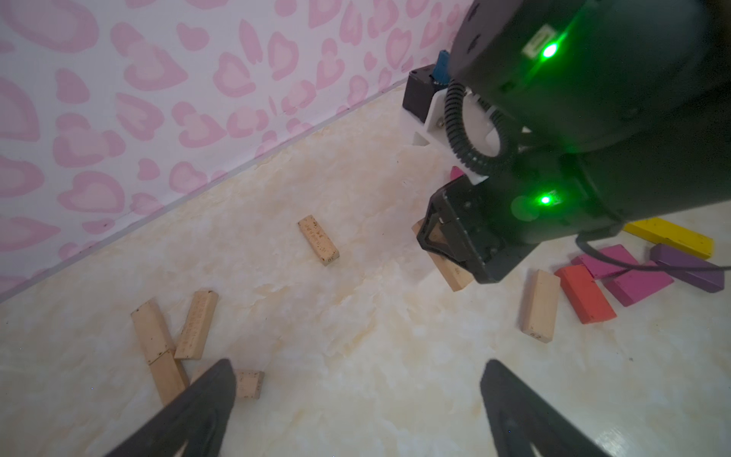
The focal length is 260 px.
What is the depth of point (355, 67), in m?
0.519
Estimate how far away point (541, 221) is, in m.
0.131
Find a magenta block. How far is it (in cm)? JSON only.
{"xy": [633, 286], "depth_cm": 29.1}
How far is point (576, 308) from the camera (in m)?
0.293
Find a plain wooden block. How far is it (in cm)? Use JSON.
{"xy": [191, 343], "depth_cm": 30.0}
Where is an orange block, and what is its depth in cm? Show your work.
Location: (590, 303)
Edges: (570, 302), (598, 287)
Apparent size = √((598 − 570)² + (302 − 287)²) = 32 px
Physical size ≈ 3.5 cm
Depth = focal length × physical size ÷ apparent size = 260 × 3.5 ÷ 32 = 28.4 cm
